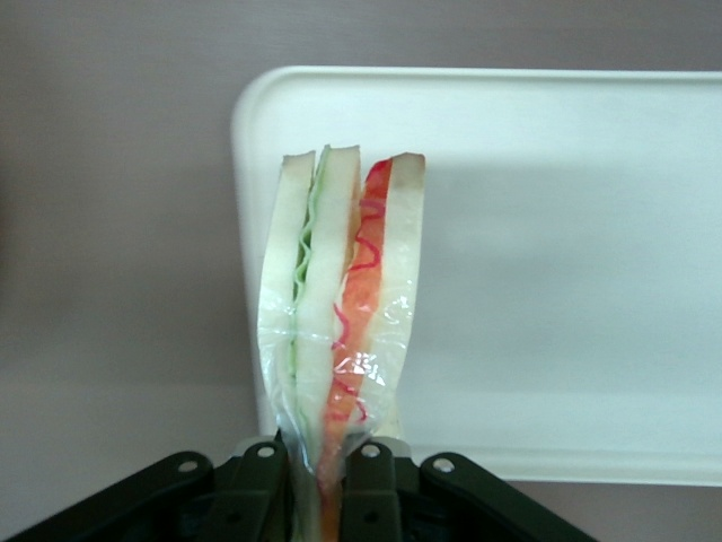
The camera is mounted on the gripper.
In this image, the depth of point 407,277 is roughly 0.123 metres.
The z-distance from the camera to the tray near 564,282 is 0.265 metres.
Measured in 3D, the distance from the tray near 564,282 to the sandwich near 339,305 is 0.193 metres.
